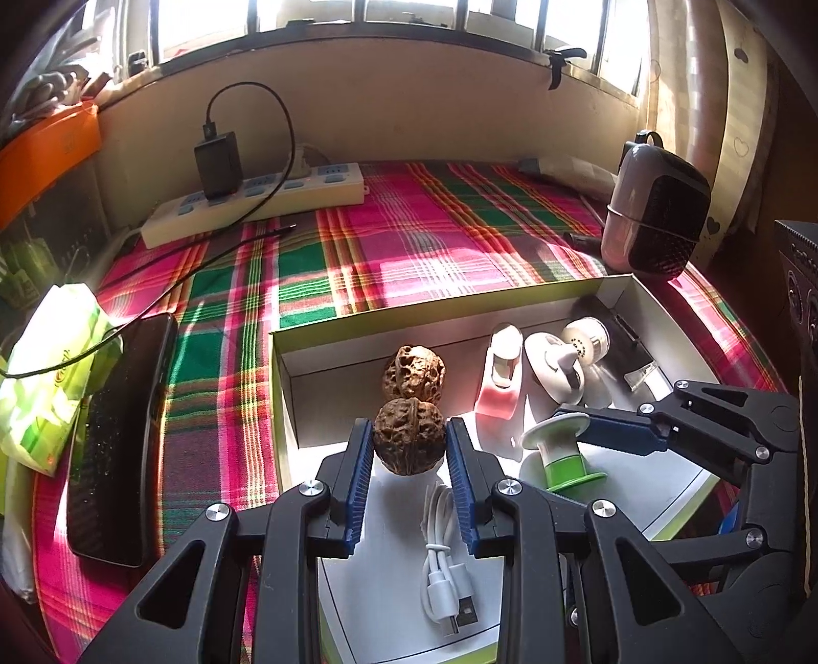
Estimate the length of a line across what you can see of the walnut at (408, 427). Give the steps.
Actual size ~ 2.9 cm
Edge pixels: (407, 398), (411, 474)
Size in the image = sqrt((411 - 407)**2 + (474 - 398)**2) = 76 px
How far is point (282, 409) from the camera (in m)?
0.120
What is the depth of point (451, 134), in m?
0.388
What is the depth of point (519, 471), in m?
0.131
